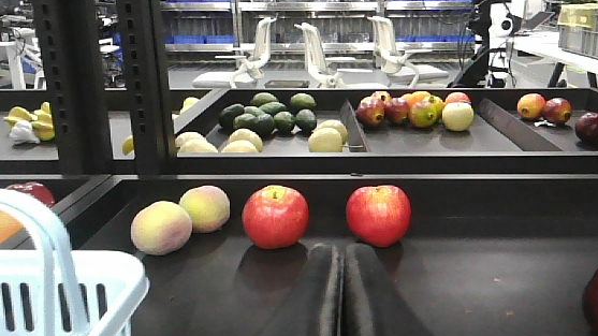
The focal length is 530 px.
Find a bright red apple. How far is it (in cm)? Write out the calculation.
Pixel: (556, 110)
Opposite edges: (546, 104), (569, 117)
Apparent span = sqrt((569 - 546)**2 + (117 - 104)**2) = 26 px
Real span ~ 7.0 cm
Depth = focal length * real span / apparent span = 530 * 7.0 / 26 = 142.7 cm
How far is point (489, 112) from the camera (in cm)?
156.4
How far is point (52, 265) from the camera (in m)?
0.318
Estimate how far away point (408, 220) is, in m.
0.800
